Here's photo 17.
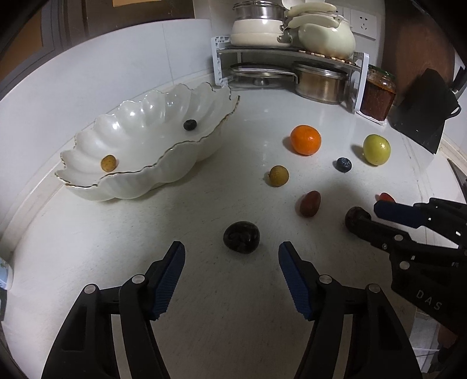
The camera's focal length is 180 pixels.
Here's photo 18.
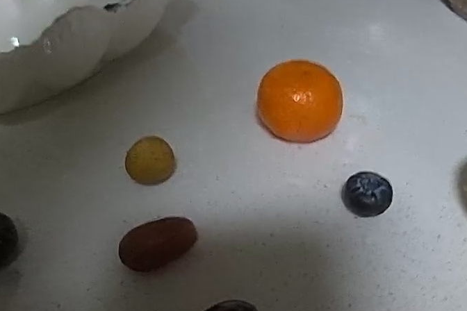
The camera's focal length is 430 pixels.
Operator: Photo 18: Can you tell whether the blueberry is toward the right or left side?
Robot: right
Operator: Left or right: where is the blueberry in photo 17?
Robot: right
